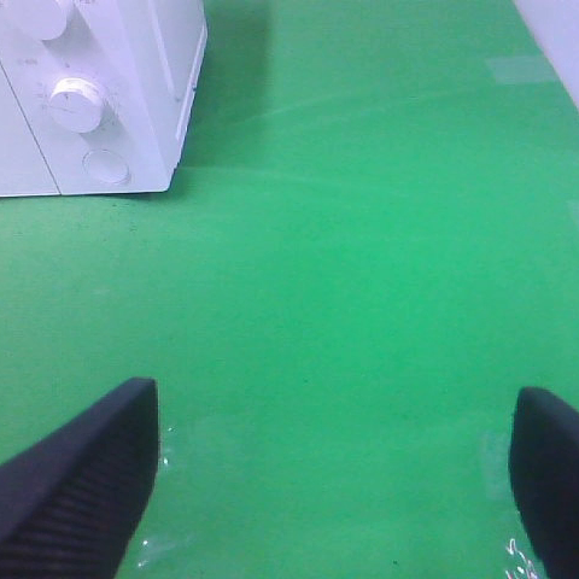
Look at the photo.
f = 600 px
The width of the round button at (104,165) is 3.4 cm.
